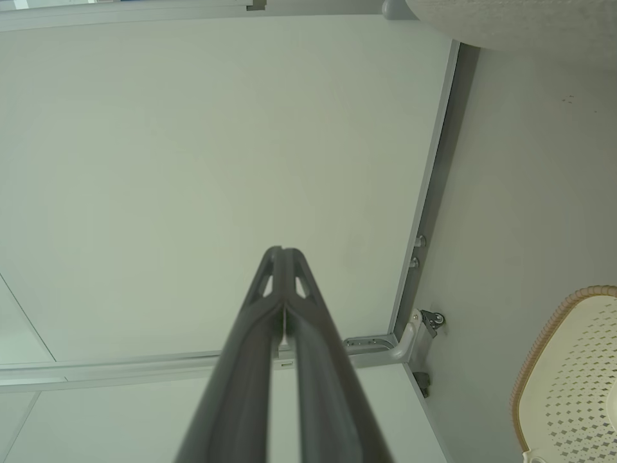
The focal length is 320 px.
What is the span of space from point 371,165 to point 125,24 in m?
0.617

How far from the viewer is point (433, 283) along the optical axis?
3.267 feet

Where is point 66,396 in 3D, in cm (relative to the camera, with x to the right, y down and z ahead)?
(-71.6, 49.2, 83.7)

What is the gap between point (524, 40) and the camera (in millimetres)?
257

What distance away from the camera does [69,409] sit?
2.647ft

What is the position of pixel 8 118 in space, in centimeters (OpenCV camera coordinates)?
(-66.2, -25.2, 60.4)

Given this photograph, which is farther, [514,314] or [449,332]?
[449,332]

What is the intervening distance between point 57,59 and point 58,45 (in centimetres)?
2.8

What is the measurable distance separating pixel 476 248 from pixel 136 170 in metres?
0.839

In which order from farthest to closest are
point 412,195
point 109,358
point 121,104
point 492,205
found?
point 109,358 → point 412,195 → point 492,205 → point 121,104

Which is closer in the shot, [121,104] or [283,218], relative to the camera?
[121,104]

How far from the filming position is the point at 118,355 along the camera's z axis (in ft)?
3.351

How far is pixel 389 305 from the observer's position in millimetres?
1085

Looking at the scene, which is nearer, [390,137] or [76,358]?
[390,137]

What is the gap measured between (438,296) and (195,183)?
0.761 metres

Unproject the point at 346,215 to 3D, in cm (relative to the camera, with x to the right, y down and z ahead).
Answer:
(10.0, -4.3, 87.6)

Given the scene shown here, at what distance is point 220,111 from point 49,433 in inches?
37.70

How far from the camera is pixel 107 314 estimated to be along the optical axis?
3.022 feet

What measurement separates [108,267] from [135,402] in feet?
1.310

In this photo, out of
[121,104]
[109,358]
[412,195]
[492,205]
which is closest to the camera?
[121,104]

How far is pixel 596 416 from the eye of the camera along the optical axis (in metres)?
0.469

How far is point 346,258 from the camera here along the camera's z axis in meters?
0.953

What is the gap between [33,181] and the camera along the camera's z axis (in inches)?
26.69
